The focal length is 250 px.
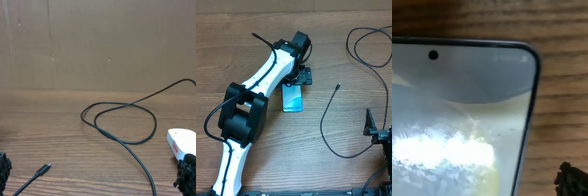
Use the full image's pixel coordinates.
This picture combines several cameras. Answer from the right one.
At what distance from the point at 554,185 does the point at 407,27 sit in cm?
10.0

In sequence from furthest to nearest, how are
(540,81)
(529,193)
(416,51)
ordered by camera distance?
(529,193) > (540,81) > (416,51)

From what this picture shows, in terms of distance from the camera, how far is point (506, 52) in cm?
8.6

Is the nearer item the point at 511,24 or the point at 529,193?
the point at 511,24

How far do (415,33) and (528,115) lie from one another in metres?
0.052

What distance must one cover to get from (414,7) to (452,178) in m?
0.071

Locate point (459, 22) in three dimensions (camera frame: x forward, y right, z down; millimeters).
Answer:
(87, -11, -27)

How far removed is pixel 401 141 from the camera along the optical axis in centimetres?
9.4

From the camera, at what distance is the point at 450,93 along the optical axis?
0.089 meters

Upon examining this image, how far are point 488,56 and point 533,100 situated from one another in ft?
0.083

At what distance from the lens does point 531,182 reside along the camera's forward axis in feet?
0.410

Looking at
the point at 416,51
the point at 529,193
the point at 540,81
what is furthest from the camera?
the point at 529,193

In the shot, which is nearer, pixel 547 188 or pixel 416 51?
pixel 416 51

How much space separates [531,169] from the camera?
0.399 feet

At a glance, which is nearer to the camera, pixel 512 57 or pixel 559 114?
pixel 512 57

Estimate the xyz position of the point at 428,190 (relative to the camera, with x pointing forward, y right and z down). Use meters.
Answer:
(0.106, -0.027, 0.040)

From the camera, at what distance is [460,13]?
0.086m

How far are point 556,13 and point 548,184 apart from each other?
3.12 inches

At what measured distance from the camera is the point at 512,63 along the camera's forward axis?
0.089 meters

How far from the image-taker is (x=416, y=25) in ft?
0.277

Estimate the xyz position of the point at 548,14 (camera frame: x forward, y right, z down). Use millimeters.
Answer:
(93, 21, -30)

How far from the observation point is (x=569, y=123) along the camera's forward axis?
0.115 m
